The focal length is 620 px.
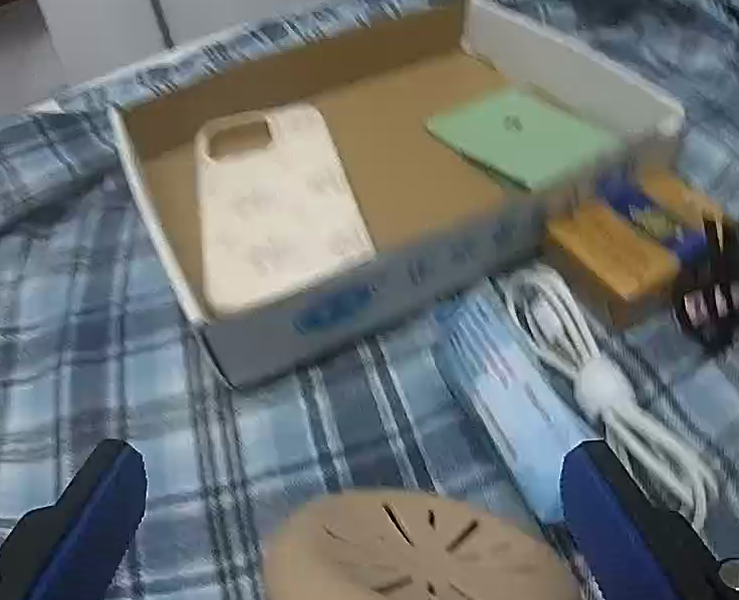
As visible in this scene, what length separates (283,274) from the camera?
9.87 inches

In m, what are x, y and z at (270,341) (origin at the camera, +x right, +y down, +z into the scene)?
(-0.034, 0.015, 0.213)

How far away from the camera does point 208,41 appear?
45.8cm

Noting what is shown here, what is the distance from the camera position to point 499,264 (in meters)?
0.252

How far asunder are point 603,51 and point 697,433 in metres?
0.300

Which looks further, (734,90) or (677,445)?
(734,90)

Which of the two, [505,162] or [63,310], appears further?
[505,162]

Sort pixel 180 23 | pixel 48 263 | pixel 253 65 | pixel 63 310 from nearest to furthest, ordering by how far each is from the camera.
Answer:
pixel 63 310, pixel 48 263, pixel 253 65, pixel 180 23

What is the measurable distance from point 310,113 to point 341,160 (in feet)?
0.134

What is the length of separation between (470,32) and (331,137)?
0.435 feet

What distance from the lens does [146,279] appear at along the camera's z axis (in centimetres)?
28.0

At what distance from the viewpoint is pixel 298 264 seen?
0.254 meters

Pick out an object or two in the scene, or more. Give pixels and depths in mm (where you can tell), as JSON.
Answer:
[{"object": "tan round silicone disc", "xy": [421, 592], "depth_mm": 125}, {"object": "white cable", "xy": [596, 376]}, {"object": "blue face mask", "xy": [506, 396], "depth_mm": 172}, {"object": "cardboard box", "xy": [255, 346], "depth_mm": 212}, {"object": "cream phone case", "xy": [275, 216], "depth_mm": 277}]

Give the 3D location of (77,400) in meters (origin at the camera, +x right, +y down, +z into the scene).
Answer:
(-0.120, 0.042, 0.232)

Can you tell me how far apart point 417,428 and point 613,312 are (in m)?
0.089

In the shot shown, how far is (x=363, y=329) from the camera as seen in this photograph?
0.234 metres

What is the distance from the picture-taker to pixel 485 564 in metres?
0.134

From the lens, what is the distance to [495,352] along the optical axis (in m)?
0.180
